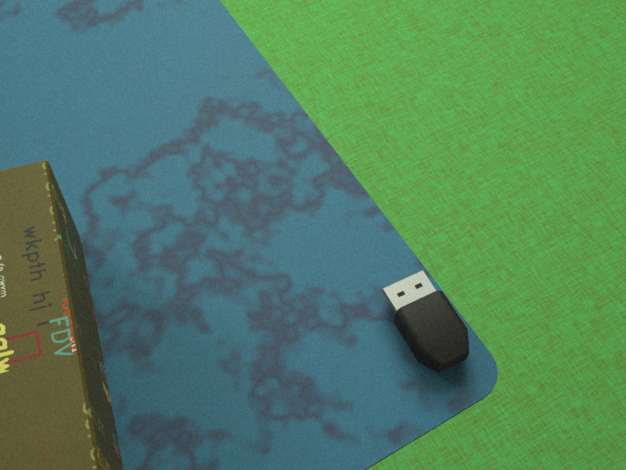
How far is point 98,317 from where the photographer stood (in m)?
0.27

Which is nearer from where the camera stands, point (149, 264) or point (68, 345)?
point (68, 345)

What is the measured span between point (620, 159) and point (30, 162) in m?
1.08

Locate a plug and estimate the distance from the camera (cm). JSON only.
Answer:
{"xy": [428, 323], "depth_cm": 25.4}

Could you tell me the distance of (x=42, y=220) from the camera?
0.23m

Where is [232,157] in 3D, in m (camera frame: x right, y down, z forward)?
(-0.027, -0.026, 0.298)

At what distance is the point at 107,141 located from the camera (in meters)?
0.30

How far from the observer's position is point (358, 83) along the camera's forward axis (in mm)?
1310

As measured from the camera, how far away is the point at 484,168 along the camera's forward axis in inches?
48.32

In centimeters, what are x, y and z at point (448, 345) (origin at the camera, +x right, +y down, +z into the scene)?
(3.9, 3.2, 25.1)

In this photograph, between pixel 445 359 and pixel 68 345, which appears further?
pixel 445 359

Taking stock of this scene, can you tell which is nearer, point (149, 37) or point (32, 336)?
point (32, 336)

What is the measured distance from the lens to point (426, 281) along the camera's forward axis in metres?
0.26

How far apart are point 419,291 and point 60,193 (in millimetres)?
110

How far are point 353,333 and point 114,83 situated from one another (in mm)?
130

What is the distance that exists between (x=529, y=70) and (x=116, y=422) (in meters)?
1.18

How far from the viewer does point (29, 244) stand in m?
0.23

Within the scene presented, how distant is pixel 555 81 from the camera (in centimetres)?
131.3
